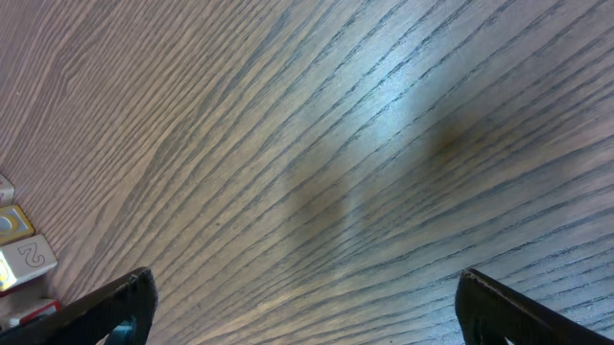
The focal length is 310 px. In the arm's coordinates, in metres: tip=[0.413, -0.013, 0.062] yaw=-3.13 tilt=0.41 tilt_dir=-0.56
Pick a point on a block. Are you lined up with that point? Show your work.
Block: pixel (29, 259)
Spot straight below the gripper: (351, 213)
Offset right in the image ≈ -0.259 m
Offset up in the image ≈ -0.069 m
Image right, in the arm's axes = (cos(yaw), sin(yaw)) = (cos(-3.13), sin(-3.13)) = (-1.000, -0.012)
Image up, in the arm's axes = (-sin(yaw), cos(yaw)) = (0.012, -1.000)
Move = offset right * image right + offset up * image up = -0.259 * (-1.000, -0.012) + (-0.069) * (0.012, -1.000) = (0.258, 0.072) m
Goal = tip + move = (0.413, -0.013) + (0.258, 0.072) = (0.671, 0.059) m
Distance to move = sqrt(0.258^2 + 0.072^2) = 0.268 m
Lined up (within 0.02 m)? 0.268 >= 0.02, so no
